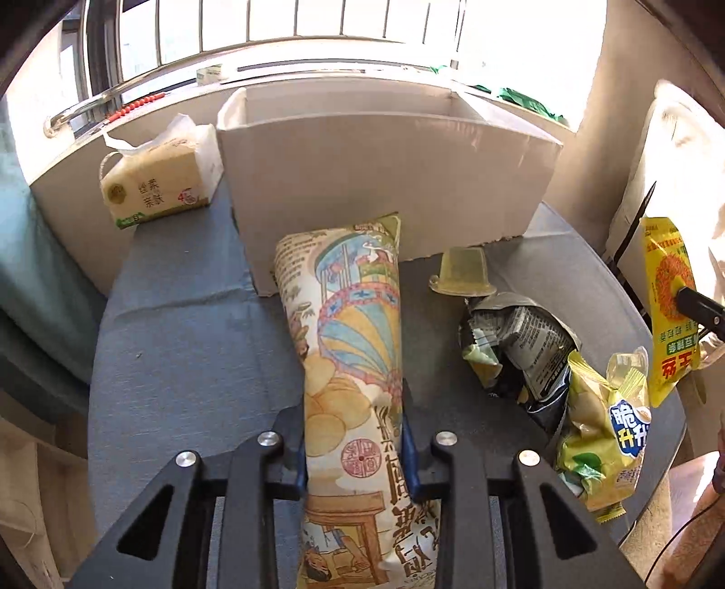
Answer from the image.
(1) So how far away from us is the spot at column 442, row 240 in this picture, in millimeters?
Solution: 226 millimeters.
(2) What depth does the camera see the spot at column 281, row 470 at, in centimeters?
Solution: 6.6 centimeters.
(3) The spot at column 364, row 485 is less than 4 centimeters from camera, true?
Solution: No.
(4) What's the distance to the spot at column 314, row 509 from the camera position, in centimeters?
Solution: 6.4 centimeters.
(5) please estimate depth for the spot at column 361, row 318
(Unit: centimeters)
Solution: 9.2 centimeters.
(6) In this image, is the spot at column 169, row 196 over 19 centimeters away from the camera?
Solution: Yes.
